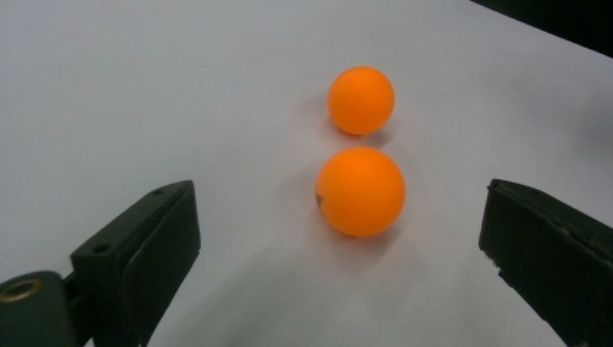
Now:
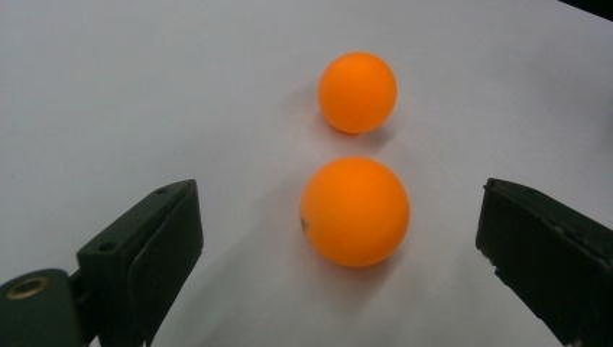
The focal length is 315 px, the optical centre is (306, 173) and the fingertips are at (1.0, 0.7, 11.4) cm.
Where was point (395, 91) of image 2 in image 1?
[394, 100]
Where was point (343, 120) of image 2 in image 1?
[349, 123]
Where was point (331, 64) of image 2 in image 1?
[339, 76]
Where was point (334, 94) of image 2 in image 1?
[342, 101]
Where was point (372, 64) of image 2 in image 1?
[374, 77]
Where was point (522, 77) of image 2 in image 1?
[504, 93]
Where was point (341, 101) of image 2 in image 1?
[348, 106]
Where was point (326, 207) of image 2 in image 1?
[339, 183]
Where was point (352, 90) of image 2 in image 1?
[357, 97]
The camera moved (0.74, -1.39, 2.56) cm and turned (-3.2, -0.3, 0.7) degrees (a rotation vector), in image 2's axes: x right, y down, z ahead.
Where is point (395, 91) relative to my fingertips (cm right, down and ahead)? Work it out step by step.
In image 1: (394, 100)
Lens distortion: small, but there's too little parallax to triangulate reliably
Depth by eye ~ 15.1 cm
Right of the camera = (x - centre x) * depth / focal length = (395 - 306) * 15.1 / 315 = 4.3 cm
Down from the camera = (y - centre y) * depth / focal length = (91 - 173) * 15.1 / 315 = -3.9 cm
Offset = (right, down, depth) - fingertips = (4.3, -3.9, 15.1) - (1.0, 0.7, 11.4) = (3.3, -4.6, 3.7) cm
Would closing now pinch that exact spot? no
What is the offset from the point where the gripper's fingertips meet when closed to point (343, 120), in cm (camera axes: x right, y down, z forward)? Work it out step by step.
In image 1: (349, 123)
Lens distortion: small
With the camera's turn undone = (349, 123) rotated by (3.2, 0.3, -0.7) degrees = (350, 104)
Parallax in y = 104 - 120 = -16 px
Pixels from centre = 104 - 173 = -69 px
Depth = (focal length * move down - pixels from centre * move ahead) / parallax = (315 * (-1.39) - (-69) * 2.56) / (-16) = (-437.85 - (-176.64)) / (-16) = -261.21 / (-16) = 16.3 cm
Right of the camera = (x - centre x) * depth / focal length = (343 - 306) * 16.3 / 315 = 1.9 cm
Down from the camera = (y - centre y) * depth / focal length = (120 - 173) * 16.3 / 315 = -2.7 cm
Offset = (right, down, depth) - fingertips = (1.9, -2.7, 16.3) - (1.0, 0.7, 11.4) = (0.9, -3.4, 4.9) cm
Would closing now pinch that exact spot? no
